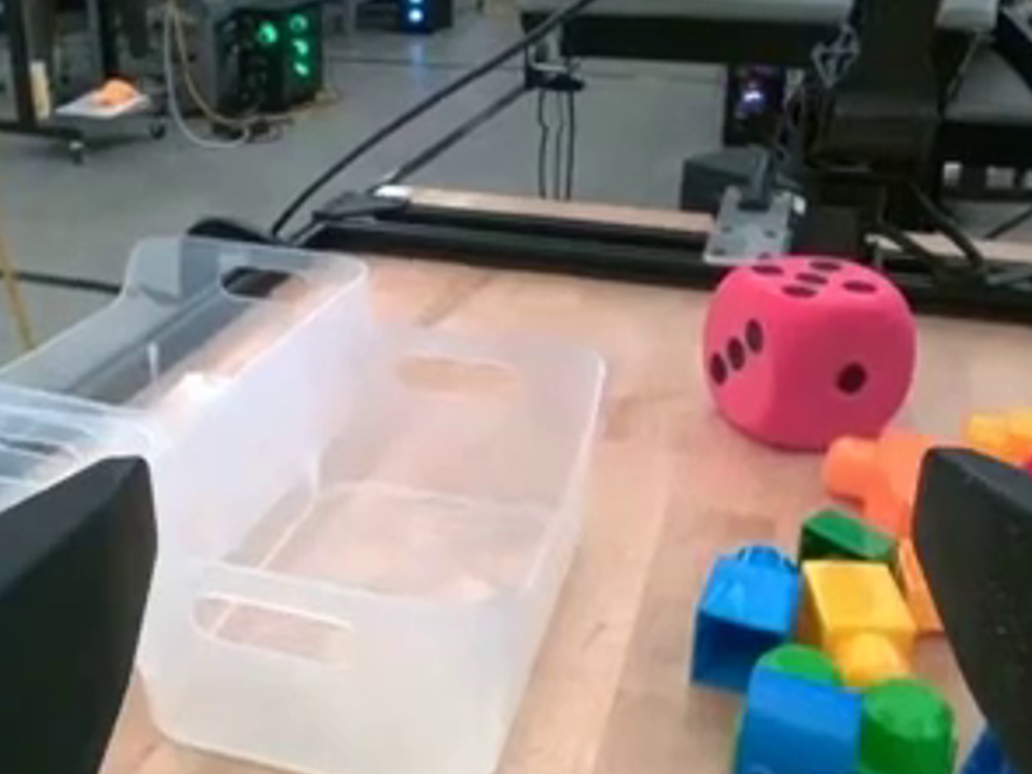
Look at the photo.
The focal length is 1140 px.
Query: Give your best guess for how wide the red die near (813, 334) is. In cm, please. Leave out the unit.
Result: 10.3
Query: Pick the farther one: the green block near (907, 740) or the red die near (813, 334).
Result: red die
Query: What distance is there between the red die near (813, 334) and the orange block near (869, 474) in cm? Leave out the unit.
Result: 7.9
